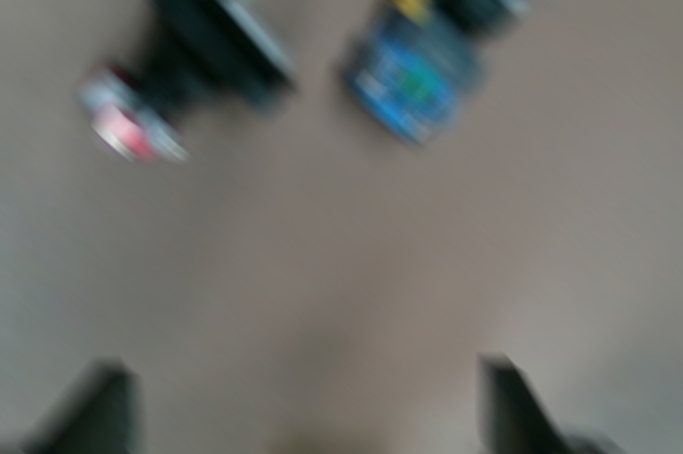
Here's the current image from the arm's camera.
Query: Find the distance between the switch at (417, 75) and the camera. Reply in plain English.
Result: The distance between the lens and the switch at (417, 75) is 201 mm.
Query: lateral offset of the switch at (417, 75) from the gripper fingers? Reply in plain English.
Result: To line the gripper up with the switch at (417, 75), it needs to move 34 mm right.
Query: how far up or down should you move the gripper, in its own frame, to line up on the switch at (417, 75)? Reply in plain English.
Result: To bring the jaws onto the switch at (417, 75) vertically in the wrist view, the gripper should travel 82 mm up.
